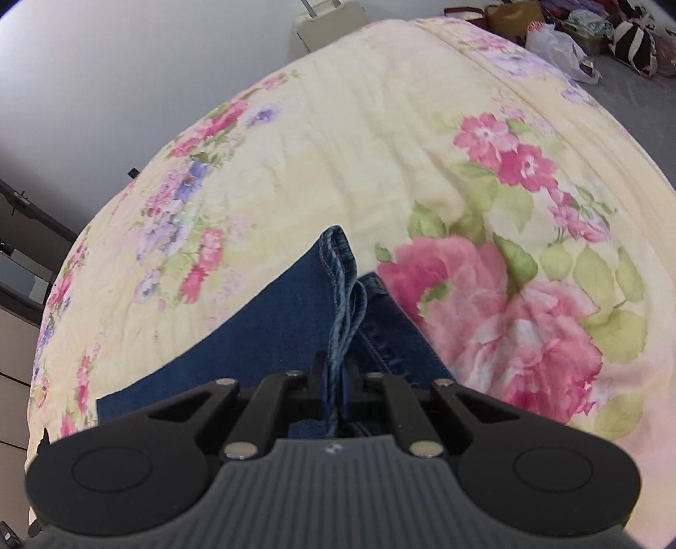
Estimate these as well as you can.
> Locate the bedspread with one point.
(380, 147)
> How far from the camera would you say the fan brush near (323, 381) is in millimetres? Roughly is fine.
There isn't a fan brush in this view.
